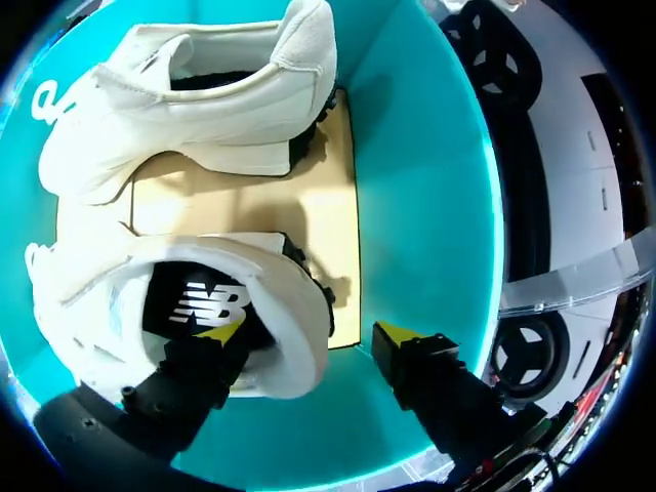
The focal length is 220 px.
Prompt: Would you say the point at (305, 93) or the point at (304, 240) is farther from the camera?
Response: point at (304, 240)

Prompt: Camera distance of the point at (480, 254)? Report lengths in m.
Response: 0.074

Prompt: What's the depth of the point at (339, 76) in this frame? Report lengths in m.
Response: 0.167

